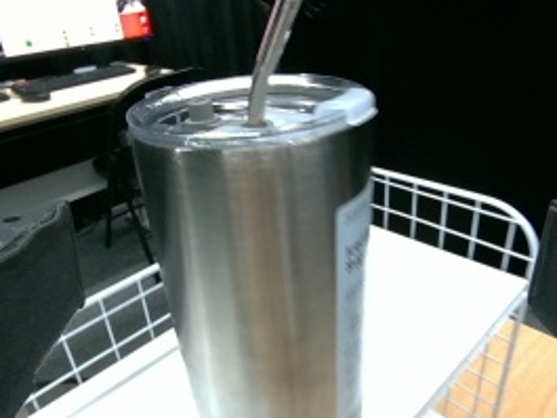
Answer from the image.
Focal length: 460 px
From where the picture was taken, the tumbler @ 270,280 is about 147 mm away.
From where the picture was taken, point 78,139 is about 1927 mm away.
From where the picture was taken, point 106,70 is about 1689 mm away.
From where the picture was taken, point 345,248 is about 156 mm away.
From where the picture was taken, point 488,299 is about 301 mm away.
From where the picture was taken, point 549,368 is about 498 mm away.
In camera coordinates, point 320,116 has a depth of 140 mm.
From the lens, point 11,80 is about 1648 mm away.
